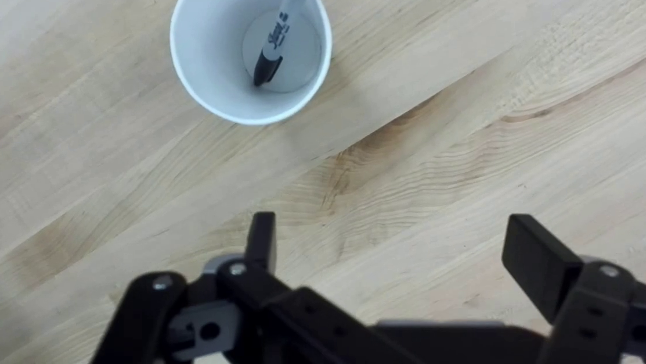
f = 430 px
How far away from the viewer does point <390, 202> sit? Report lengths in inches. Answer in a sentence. The depth of point <390, 202> is 14.0 inches.
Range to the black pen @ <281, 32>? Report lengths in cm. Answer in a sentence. The depth of the black pen @ <281, 32> is 24.6 centimetres.
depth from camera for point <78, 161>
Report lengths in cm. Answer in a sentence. In camera coordinates, point <78, 161> has a depth of 36.9 centimetres.
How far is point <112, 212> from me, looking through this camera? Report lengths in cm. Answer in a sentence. Point <112, 212> lies at roughly 37.9 centimetres from the camera.
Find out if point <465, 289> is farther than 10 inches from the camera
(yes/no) yes
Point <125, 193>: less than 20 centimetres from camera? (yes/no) no
